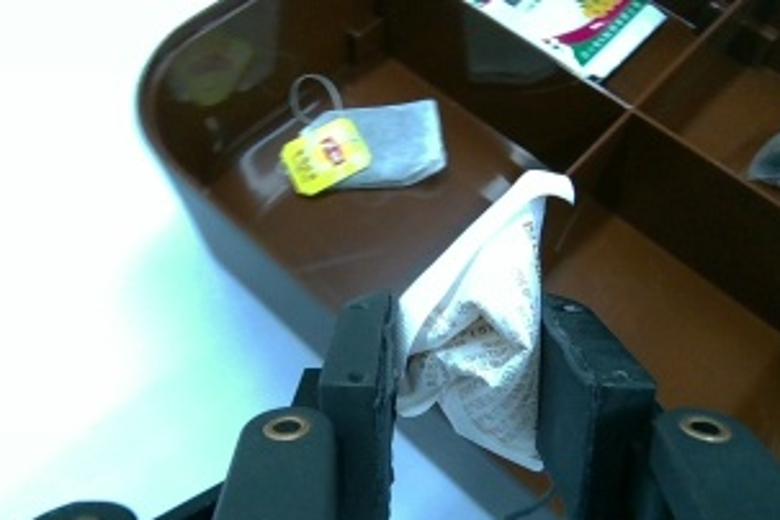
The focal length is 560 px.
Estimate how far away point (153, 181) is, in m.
0.23
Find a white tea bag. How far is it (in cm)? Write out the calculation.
Position in the image: (469, 302)
Opposite edges: (399, 304), (540, 321)
Apparent size = √((540 - 399)² + (321 - 304)²) = 142 px
Real size ≈ 2.4 cm
Depth = focal length × real size / apparent size = 560 × 2.4 / 142 = 9.5 cm
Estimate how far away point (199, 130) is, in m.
0.21
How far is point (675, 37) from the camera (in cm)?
27.1
